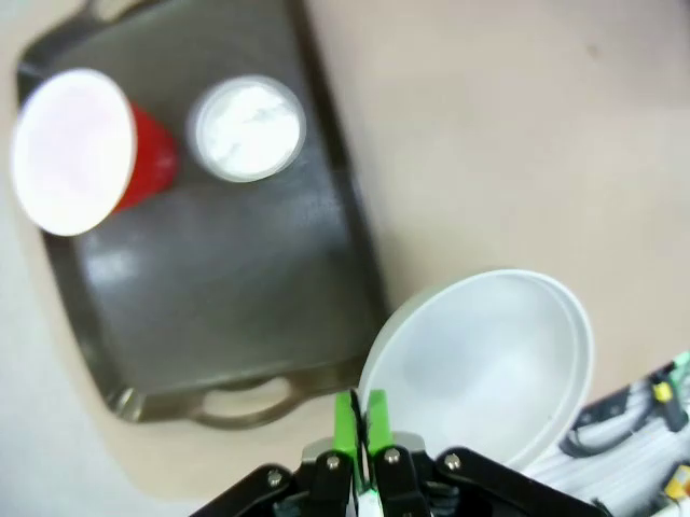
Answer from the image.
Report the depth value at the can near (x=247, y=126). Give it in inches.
~7.1 inches.
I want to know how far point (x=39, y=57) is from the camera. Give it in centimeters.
~25.3 centimeters.
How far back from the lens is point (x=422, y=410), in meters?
~0.163 meters.
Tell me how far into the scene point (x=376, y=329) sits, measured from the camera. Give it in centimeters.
~32.3 centimeters.
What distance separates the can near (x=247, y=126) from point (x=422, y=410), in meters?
~0.157 meters.
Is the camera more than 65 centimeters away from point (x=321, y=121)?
No.
